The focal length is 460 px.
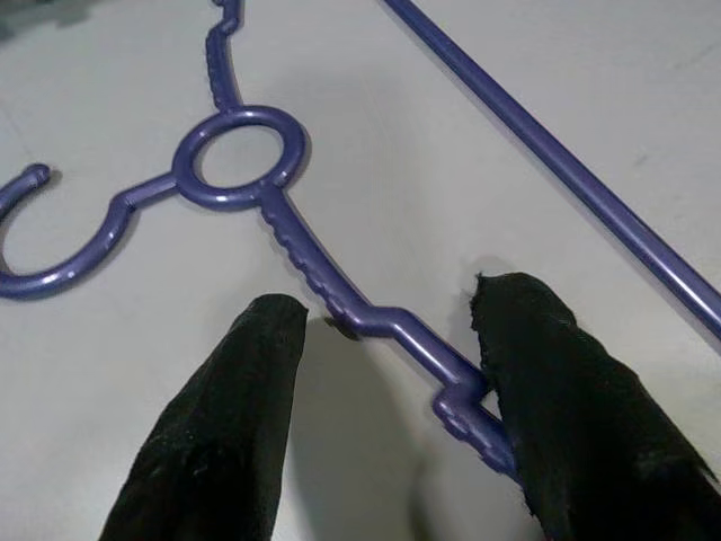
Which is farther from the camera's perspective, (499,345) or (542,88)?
(542,88)

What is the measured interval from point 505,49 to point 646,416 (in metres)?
0.131

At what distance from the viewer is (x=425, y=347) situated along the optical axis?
10.3 centimetres

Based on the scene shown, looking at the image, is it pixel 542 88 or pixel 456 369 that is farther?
pixel 542 88

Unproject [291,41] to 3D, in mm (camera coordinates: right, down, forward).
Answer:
(-25, -84, 170)

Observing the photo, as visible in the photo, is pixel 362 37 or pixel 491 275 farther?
pixel 362 37

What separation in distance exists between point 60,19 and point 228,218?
153 millimetres

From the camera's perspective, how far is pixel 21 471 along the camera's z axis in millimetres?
105

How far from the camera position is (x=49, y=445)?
10.7cm

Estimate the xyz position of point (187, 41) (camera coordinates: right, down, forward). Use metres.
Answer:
(-0.068, -0.089, 0.180)

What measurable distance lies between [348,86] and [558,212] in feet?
0.265

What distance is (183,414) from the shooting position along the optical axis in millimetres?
66

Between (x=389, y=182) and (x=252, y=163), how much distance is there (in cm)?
4.4

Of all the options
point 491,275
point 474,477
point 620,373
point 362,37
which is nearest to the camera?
point 620,373

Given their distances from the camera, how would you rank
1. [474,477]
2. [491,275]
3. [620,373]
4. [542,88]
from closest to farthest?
1. [620,373]
2. [474,477]
3. [491,275]
4. [542,88]

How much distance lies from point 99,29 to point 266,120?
0.107m

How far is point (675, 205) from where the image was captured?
0.114 metres

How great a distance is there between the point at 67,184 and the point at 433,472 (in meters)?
0.143

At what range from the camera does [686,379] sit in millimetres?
93

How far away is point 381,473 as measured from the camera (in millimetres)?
95

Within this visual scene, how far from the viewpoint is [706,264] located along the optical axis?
0.105 metres

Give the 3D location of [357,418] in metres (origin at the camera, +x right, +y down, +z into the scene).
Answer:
(0.000, 0.034, 0.101)

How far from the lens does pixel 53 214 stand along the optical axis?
0.471 ft
